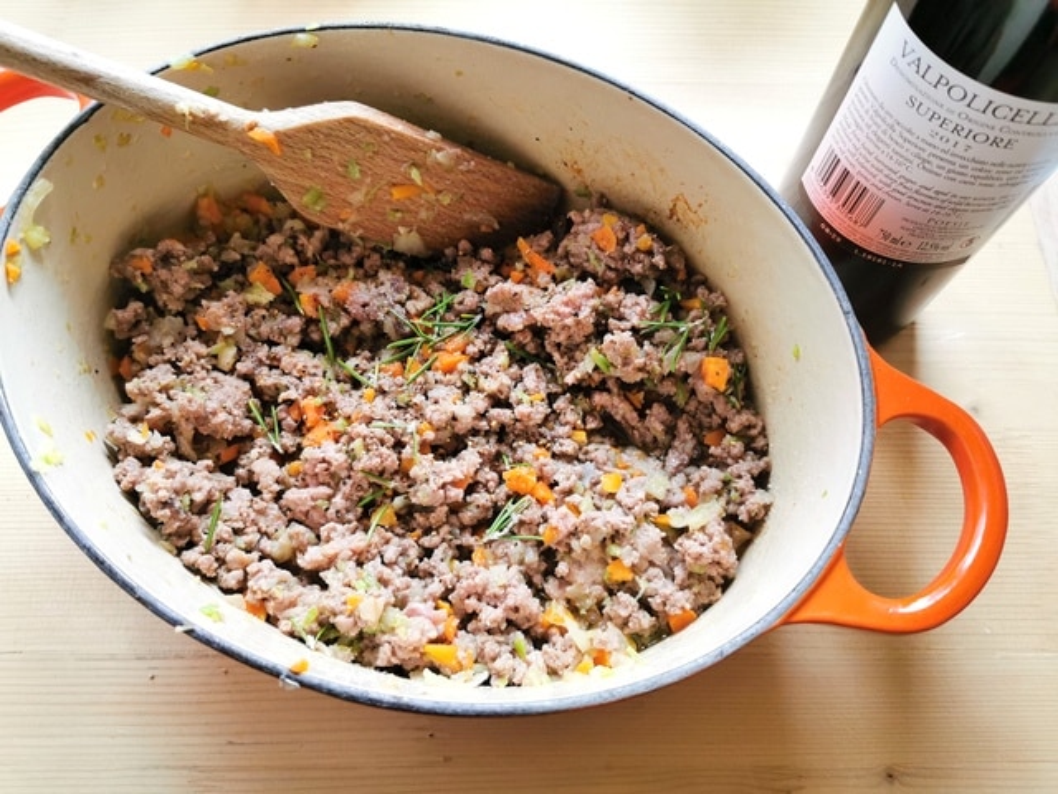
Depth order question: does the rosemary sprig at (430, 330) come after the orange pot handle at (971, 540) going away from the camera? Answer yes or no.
Yes.

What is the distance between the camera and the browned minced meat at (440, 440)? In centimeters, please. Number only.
48.7

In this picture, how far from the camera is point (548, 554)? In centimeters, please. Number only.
47.9

